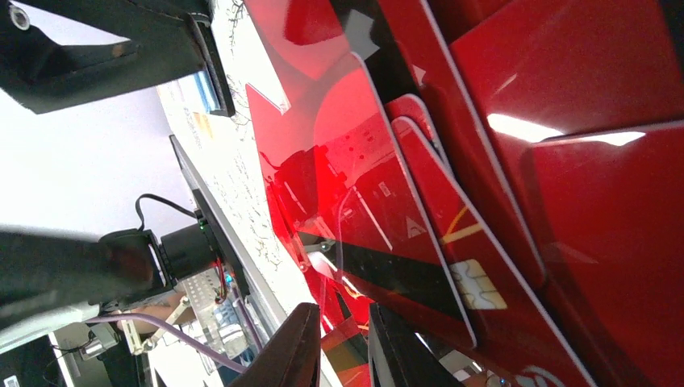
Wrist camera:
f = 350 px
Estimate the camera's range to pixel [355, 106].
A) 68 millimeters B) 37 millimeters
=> A)
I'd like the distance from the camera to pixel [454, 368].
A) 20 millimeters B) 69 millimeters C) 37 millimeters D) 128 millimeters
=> B)
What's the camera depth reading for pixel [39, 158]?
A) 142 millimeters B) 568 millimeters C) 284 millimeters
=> B)
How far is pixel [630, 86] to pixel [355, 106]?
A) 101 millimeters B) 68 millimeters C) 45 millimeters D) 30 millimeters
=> C)
